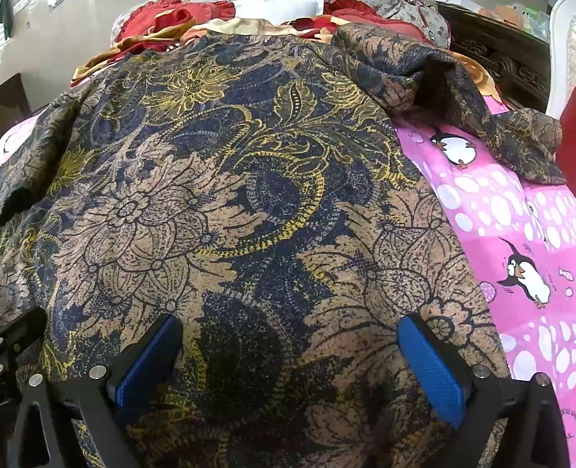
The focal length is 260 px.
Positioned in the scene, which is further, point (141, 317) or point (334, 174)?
point (334, 174)

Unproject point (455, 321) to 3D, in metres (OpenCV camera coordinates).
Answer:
(0.067, 0.035, 0.084)

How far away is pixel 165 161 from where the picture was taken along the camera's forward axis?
143 mm

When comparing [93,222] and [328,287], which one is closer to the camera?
[328,287]

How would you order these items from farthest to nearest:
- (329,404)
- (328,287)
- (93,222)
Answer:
(93,222)
(328,287)
(329,404)

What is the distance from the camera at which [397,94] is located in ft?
0.496

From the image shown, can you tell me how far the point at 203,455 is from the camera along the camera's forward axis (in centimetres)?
6.4

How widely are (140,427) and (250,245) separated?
0.091 m

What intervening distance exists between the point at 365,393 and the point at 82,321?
126mm

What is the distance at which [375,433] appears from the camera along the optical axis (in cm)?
6.8

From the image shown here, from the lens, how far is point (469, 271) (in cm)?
9.7

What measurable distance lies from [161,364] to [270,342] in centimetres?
4.1

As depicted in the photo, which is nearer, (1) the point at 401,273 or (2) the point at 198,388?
(2) the point at 198,388

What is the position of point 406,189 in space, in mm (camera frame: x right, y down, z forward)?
(62, -24, 125)

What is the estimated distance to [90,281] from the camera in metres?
0.101

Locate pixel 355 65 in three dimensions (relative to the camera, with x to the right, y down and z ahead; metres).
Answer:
(0.052, -0.132, 0.168)

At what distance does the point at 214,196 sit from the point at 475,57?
1237 millimetres

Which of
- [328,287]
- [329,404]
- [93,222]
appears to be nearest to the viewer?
[329,404]

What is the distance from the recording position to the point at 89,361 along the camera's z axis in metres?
0.077

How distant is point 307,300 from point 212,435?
0.064 meters

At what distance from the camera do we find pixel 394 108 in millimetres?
163

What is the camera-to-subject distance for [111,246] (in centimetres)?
11.3

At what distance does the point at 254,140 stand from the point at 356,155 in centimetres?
6.0
